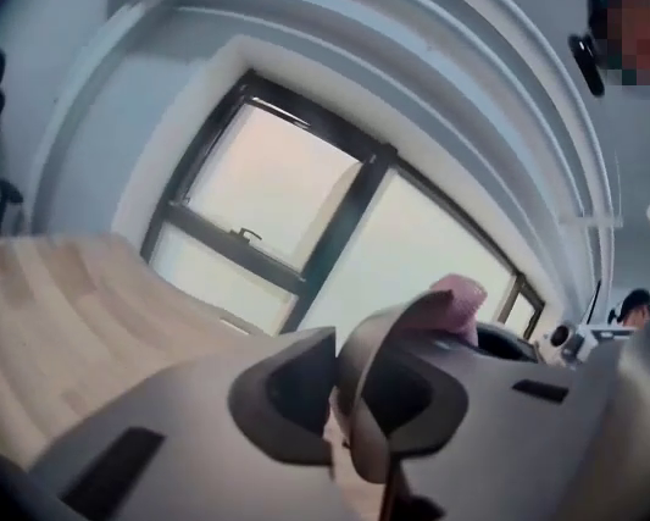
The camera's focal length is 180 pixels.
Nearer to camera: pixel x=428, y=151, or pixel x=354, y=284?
pixel x=428, y=151
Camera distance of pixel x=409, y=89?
approx. 55.9 cm
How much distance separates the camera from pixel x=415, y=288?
approx. 107.5 cm
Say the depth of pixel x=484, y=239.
approx. 104.8 cm
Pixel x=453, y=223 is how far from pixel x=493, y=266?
approx. 60.4 cm
